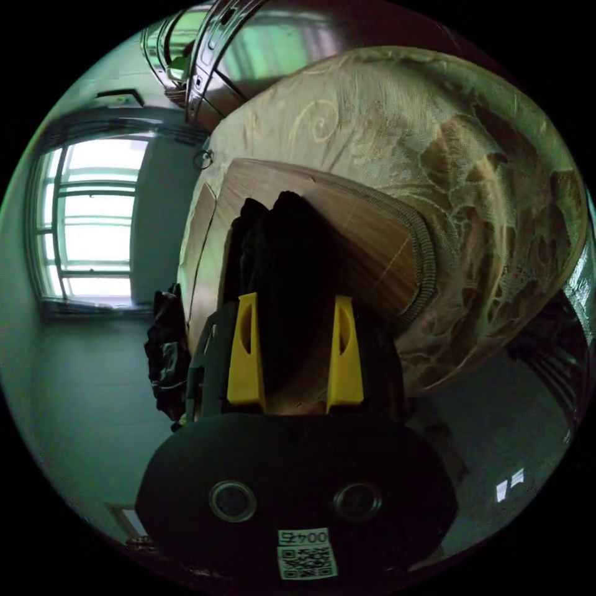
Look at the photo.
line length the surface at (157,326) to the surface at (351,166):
159.9 cm.
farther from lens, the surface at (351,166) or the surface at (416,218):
The surface at (351,166).
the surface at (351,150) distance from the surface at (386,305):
19.0 cm.
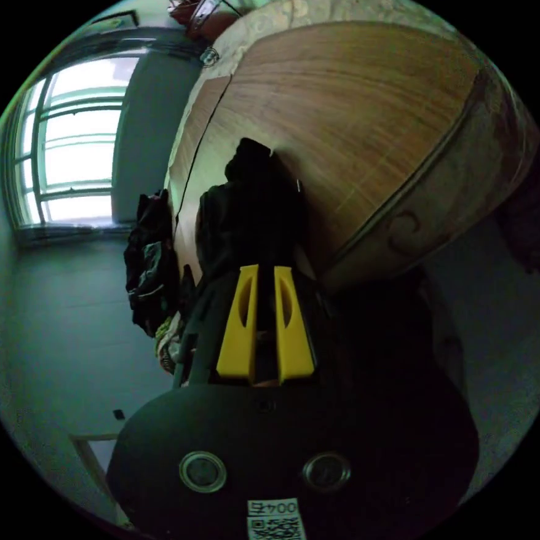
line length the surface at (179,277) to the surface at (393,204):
100.8 cm.
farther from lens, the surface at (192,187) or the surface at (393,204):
The surface at (192,187).
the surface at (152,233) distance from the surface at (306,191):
117.3 cm.
